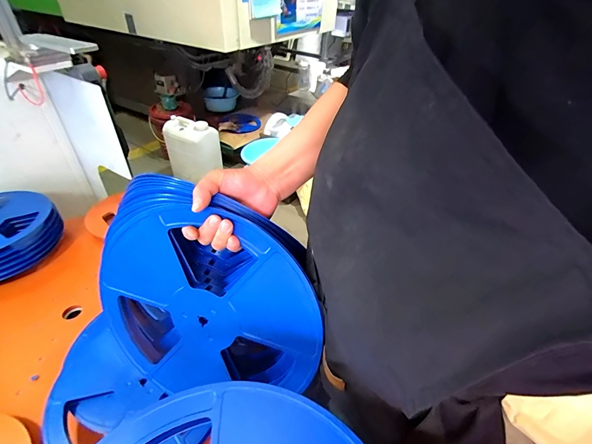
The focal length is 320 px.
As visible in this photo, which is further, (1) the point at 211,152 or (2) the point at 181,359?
(1) the point at 211,152

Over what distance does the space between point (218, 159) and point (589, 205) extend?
2052 millimetres

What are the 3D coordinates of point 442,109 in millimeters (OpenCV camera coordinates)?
(76, -58, 163)

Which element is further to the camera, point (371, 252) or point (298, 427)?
point (298, 427)

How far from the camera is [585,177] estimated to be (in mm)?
140

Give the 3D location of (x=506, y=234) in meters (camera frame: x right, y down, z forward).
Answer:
(0.098, 0.006, 0.147)

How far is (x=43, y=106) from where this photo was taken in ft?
3.352

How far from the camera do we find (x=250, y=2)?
1.584 meters

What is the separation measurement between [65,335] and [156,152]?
70.84 inches

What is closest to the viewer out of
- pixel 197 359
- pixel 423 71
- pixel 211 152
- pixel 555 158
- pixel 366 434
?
pixel 555 158

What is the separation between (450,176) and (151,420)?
1.097 ft

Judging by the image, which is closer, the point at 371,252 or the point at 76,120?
the point at 371,252

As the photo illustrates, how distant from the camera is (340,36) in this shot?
2.372 metres

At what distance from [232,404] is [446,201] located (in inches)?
10.87

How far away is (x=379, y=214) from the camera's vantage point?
8.69 inches

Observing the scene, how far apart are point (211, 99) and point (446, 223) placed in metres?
2.437

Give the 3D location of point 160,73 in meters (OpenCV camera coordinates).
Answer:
(-0.892, -0.975, 2.079)

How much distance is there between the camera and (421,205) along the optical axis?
18.7 centimetres

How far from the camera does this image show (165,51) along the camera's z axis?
6.699ft

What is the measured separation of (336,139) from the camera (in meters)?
0.268

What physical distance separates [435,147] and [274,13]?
6.411 feet

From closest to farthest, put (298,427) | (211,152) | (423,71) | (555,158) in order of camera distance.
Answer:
(555,158) → (423,71) → (298,427) → (211,152)

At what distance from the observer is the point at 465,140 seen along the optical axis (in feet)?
0.506
